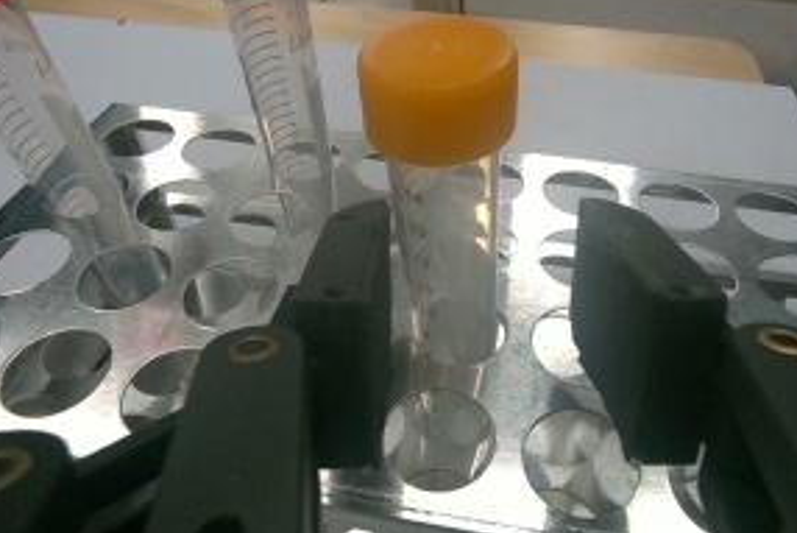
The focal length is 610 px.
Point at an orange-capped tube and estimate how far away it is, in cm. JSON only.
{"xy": [438, 65], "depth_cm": 7.3}
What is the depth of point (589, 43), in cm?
40.6
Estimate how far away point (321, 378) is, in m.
0.074
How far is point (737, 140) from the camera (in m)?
0.293
